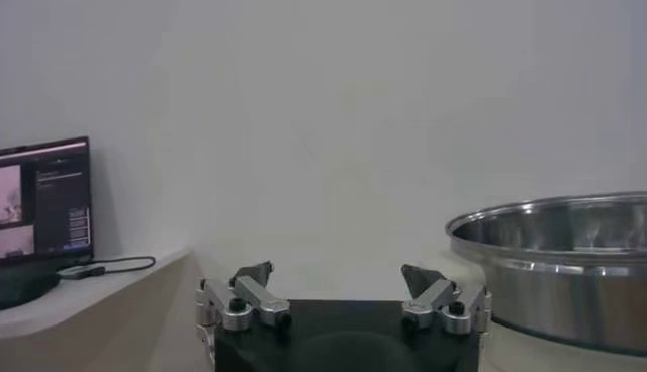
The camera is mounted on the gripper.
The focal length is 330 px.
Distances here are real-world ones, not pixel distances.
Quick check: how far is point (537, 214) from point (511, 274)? 23.6 centimeters.
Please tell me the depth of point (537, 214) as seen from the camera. 47.6 centimeters.
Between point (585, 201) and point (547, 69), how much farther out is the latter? 16.6 centimeters.
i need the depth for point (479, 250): 32.2 centimeters.
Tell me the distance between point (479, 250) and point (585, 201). 25.7 centimeters.
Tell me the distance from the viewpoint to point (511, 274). 29.1 centimeters.
